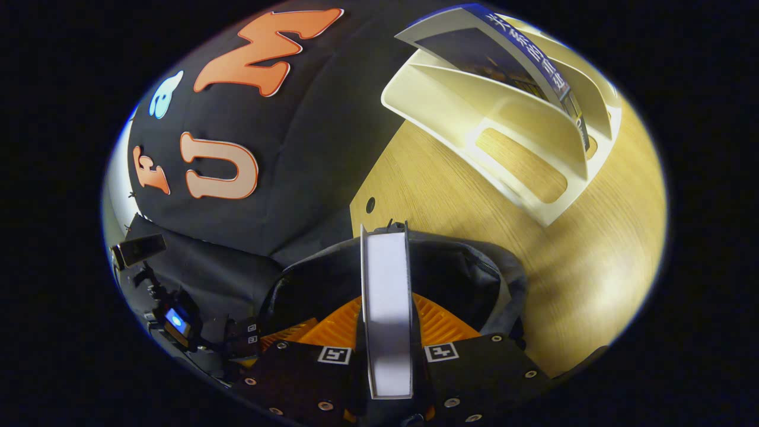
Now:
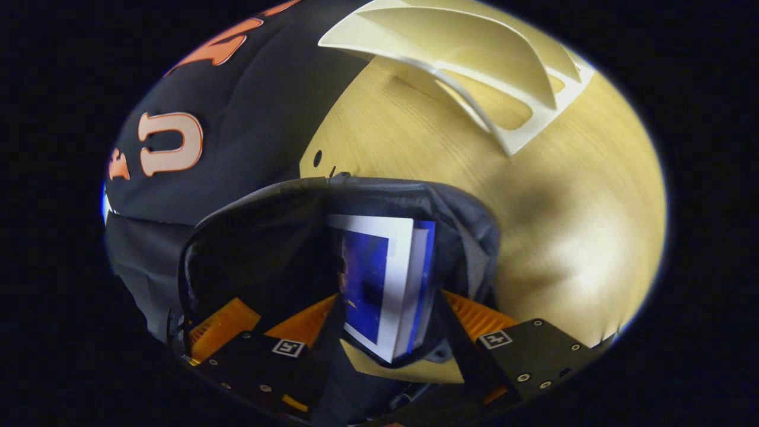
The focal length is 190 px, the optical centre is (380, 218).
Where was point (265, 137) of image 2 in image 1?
[326, 183]
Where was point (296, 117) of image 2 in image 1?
[354, 167]
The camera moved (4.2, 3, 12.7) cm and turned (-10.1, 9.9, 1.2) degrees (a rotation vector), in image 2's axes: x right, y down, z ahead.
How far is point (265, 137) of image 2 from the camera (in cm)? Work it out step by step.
Same point in image 1: (326, 183)
Lens distortion: too large to triangulate
Depth by eye ≈ 45.6 cm
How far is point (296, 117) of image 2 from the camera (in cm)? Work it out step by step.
Same point in image 1: (354, 167)
Lens distortion: too large to triangulate
Depth by eye ≈ 44.6 cm
